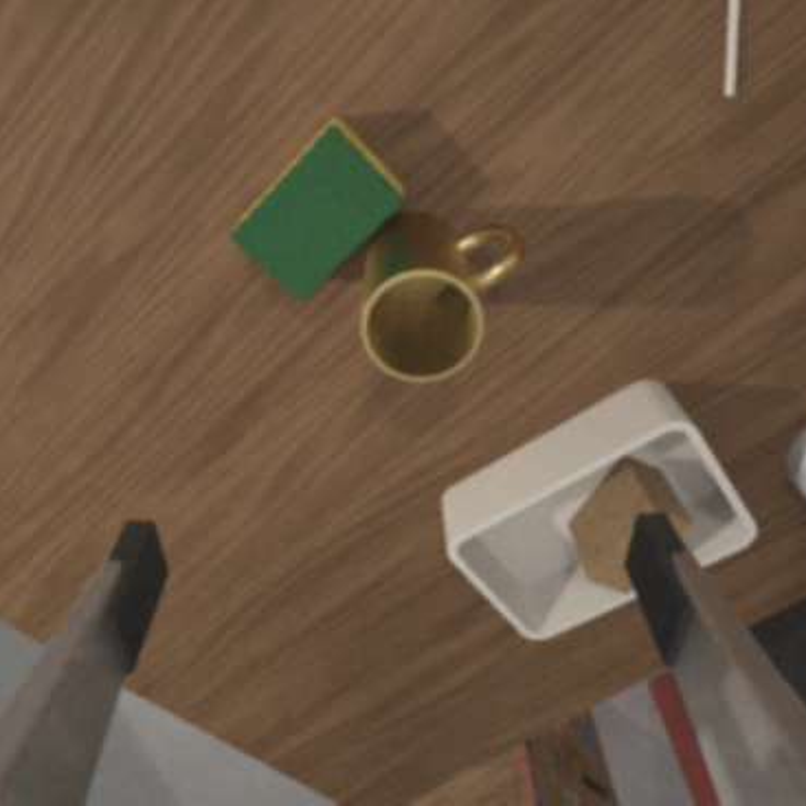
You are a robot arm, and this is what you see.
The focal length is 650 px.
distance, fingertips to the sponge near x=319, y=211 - 11.1 inches
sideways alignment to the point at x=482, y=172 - 2.4 inches to the right
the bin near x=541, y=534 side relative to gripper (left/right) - right
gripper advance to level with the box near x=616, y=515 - 10.3 inches
